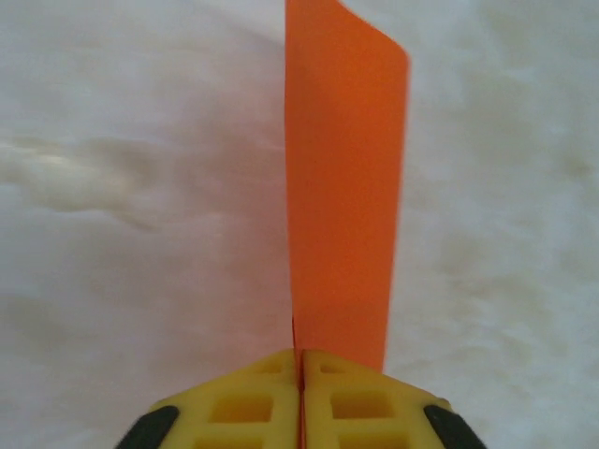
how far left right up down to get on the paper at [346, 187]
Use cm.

right: 1.9; up: 2.3

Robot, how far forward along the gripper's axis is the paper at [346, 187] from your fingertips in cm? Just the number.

7.2

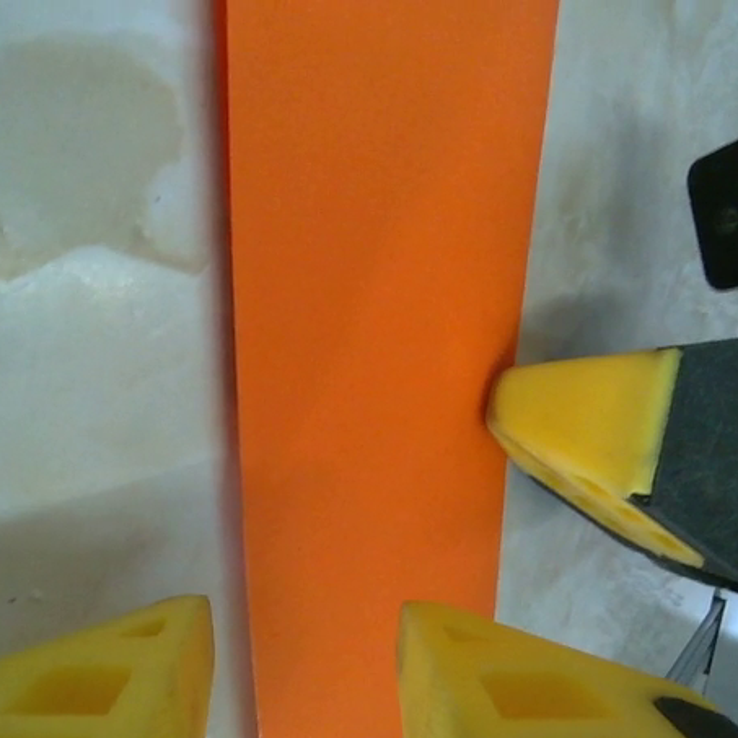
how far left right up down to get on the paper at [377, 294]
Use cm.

right: 1.3; up: 3.6

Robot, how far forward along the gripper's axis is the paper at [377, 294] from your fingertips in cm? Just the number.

4.9

